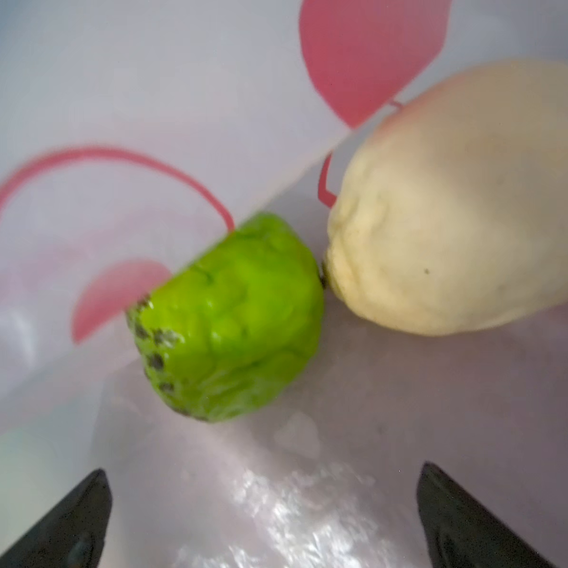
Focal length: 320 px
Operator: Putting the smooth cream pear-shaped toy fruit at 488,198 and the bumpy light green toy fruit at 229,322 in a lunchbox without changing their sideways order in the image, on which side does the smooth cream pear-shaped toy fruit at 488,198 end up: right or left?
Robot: right
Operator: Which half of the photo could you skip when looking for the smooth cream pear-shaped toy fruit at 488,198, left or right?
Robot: left
